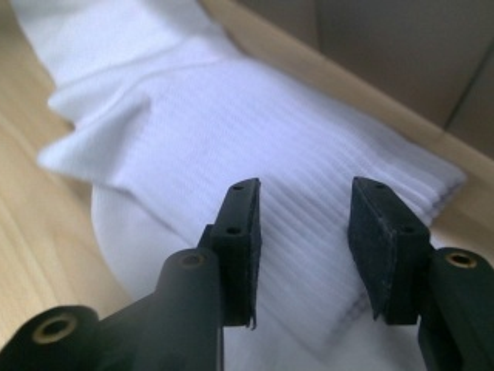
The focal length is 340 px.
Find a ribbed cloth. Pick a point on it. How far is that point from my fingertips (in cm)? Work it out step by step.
Where the fingertips would meet: pixel (303, 204), depth ≈ 11.2 cm
Ribbed cloth: pixel (196, 121), depth ≈ 12.1 cm
Ahead = object depth - fingertip depth = 12.1 - 11.2 = 0.9 cm
Right of the fingertips ≈ -3.8 cm
Down from the fingertips ≈ -2.9 cm
Distance = √(ahead² + right² + down²) = √(0.9² + (-3.8)² + (-2.9)²) = 4.9 cm
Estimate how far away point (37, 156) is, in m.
0.15
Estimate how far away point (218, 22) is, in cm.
16.4
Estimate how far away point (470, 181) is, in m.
0.12
